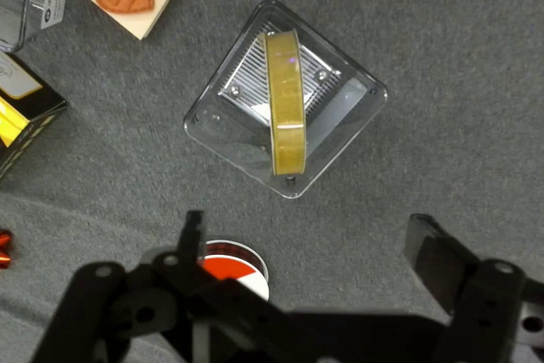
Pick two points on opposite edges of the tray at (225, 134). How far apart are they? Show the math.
True size: about 13.2 cm
Opposite edges: (235, 166), (330, 43)
Apparent size = sqrt((330 - 235)^2 + (166 - 43)^2) = 155 px
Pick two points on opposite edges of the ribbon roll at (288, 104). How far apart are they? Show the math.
True size: about 1.9 cm
Opposite edges: (269, 106), (303, 104)
Apparent size = sqrt((303 - 269)^2 + (106 - 104)^2) = 34 px
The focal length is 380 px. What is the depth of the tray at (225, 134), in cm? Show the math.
Depth = focal length * true size / apparent size = 380 * 13.2 / 155 = 32.4 cm
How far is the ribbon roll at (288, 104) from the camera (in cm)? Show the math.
Depth = focal length * true size / apparent size = 380 * 1.9 / 34 = 21.2 cm
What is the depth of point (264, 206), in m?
0.375
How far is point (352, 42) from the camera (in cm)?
29.1
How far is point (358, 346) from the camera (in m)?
0.086
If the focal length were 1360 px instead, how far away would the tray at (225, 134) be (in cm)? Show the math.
Depth = focal length * true size / apparent size = 1360 * 13.2 / 155 = 115.8 cm
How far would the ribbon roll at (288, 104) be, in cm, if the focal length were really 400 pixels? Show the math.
Depth = focal length * true size / apparent size = 400 * 1.9 / 34 = 22.4 cm
